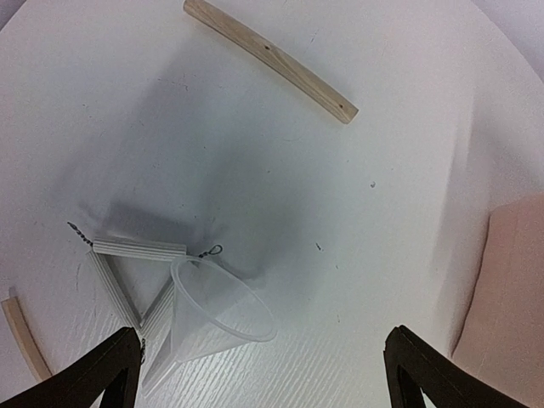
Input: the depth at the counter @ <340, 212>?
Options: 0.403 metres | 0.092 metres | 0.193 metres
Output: 0.193 metres
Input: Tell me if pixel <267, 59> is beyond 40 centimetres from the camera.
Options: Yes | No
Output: No
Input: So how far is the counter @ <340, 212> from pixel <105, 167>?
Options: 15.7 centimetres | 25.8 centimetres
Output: 15.7 centimetres
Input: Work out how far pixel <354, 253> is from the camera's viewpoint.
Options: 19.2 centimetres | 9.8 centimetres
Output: 19.2 centimetres
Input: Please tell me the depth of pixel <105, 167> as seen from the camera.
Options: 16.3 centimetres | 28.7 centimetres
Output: 16.3 centimetres
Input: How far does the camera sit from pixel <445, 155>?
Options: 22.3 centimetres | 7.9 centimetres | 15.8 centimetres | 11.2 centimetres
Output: 22.3 centimetres
